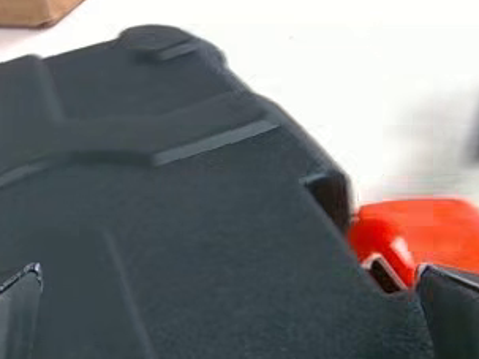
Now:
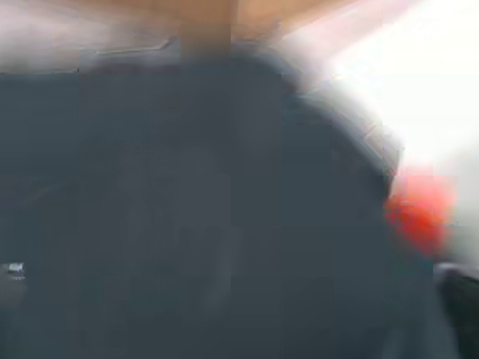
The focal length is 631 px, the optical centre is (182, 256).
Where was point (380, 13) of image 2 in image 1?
out of view
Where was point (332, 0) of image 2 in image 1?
out of view
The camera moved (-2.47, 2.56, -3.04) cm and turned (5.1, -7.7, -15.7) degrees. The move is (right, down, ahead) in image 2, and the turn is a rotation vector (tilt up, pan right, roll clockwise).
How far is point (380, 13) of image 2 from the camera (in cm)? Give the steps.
Match in image 1: out of view, so can't triangulate
Depth by eye ≈ 50.5 cm
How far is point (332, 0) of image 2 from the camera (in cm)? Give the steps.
Match in image 1: out of view, so can't triangulate
Depth by eye ≈ 48.0 cm
